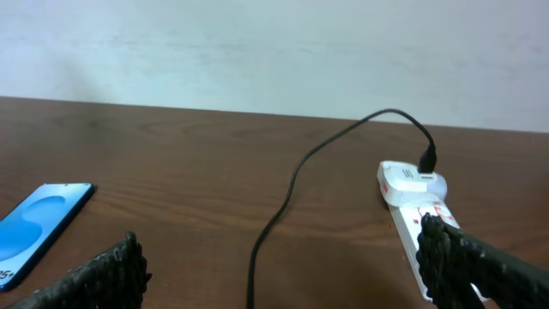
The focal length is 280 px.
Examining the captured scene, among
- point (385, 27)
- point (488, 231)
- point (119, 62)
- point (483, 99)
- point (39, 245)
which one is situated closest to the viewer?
point (39, 245)

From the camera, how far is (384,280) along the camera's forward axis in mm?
273

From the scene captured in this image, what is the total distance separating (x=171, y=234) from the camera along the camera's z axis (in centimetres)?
31.9

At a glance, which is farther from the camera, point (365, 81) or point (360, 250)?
point (365, 81)

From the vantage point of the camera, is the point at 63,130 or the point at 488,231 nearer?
the point at 488,231

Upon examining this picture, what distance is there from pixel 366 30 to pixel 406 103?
17.3cm

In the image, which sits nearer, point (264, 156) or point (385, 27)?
point (264, 156)

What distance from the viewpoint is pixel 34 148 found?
0.479 metres

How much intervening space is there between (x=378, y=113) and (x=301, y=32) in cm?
23.5

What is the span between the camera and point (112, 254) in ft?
0.265

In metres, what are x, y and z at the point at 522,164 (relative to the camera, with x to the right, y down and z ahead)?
(0.422, 0.019, 0.464)

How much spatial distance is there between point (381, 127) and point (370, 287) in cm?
38.6

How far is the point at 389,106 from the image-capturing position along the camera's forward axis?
58.7 centimetres

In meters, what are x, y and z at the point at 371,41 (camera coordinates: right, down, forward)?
(0.191, -0.213, 0.530)

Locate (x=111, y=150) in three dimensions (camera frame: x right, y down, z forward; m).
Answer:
(-0.276, -0.004, 0.478)

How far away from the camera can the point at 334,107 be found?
1.980 feet

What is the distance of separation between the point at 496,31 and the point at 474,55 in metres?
0.047

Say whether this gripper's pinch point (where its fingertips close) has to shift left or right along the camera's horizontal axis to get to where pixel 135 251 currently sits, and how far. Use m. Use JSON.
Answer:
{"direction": "left", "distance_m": 0.043}

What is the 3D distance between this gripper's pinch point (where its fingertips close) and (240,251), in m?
0.220

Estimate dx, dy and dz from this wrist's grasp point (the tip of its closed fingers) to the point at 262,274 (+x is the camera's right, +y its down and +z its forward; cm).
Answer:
(-0.9, 8.6, 18.3)

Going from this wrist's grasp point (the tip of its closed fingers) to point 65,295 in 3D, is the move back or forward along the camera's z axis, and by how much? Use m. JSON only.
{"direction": "back", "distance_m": 0.031}

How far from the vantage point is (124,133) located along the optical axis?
53.3 cm

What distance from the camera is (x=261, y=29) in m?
0.542

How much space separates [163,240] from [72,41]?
543 millimetres

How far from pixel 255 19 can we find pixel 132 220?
41.6 centimetres

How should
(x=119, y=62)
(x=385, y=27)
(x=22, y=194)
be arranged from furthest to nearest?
(x=119, y=62)
(x=385, y=27)
(x=22, y=194)

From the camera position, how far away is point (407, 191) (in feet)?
1.041
